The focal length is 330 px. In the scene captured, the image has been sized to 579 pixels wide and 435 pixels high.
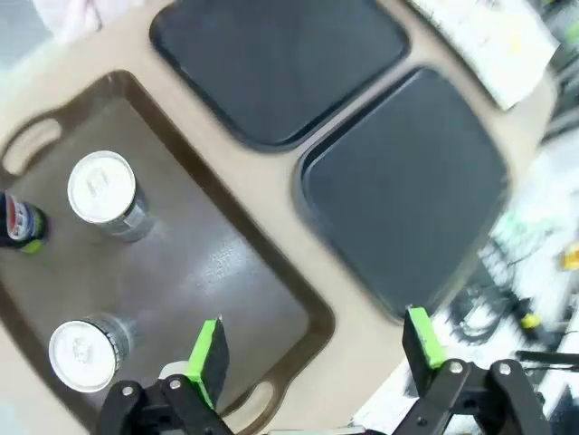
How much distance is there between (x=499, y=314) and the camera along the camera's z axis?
64.7cm

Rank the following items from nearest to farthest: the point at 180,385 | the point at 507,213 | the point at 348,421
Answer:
the point at 180,385
the point at 348,421
the point at 507,213

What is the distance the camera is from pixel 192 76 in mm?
347

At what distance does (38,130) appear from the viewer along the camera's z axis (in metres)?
0.28

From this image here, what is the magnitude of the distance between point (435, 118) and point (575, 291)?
2.969ft

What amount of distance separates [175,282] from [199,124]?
0.18 metres

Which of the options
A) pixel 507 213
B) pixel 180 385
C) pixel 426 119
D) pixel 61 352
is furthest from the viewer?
pixel 507 213

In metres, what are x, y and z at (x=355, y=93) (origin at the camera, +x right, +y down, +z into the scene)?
(0.080, -0.188, 0.409)

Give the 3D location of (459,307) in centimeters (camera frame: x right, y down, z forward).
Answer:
(32.7, 14.8, 58.8)

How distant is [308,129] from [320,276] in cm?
17.6

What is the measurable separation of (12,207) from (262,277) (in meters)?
0.26

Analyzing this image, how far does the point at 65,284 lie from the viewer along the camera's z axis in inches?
11.03

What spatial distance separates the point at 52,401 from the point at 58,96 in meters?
0.35

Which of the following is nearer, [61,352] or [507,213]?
[61,352]

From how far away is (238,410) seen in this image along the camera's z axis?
316 mm

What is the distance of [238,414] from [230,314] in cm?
11.4

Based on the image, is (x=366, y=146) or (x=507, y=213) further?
(x=507, y=213)

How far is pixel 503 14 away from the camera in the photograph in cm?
48.7

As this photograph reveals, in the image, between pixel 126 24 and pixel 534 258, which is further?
pixel 534 258

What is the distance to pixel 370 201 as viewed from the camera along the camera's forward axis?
39.5cm

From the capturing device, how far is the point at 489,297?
635 millimetres

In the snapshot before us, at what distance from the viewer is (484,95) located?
1.639 ft

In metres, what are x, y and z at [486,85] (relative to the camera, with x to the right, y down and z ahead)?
(0.340, -0.264, 0.474)
